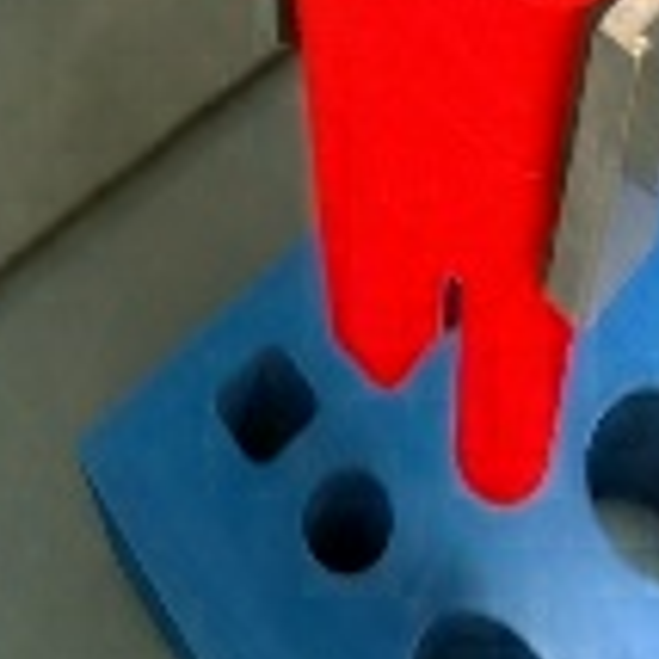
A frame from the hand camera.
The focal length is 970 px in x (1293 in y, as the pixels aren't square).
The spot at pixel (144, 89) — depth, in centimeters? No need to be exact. 35 cm
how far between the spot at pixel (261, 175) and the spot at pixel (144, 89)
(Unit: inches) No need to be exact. 2 in
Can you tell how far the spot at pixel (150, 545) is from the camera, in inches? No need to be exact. 9 in
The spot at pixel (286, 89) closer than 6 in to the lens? no
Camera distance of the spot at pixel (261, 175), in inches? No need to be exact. 14 in
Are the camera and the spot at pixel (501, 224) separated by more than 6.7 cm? yes
